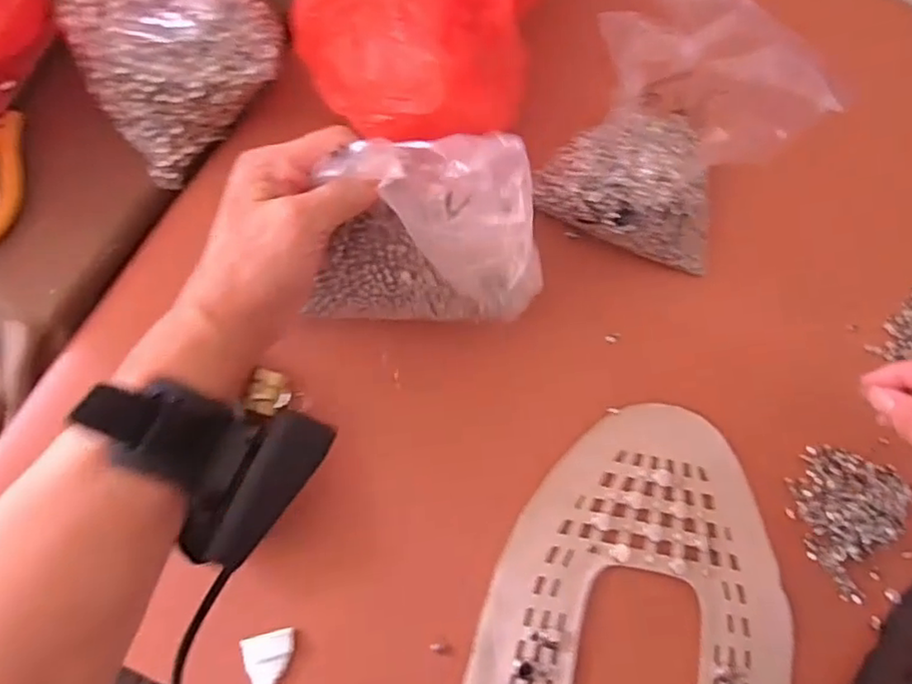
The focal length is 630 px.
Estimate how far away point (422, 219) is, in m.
0.29
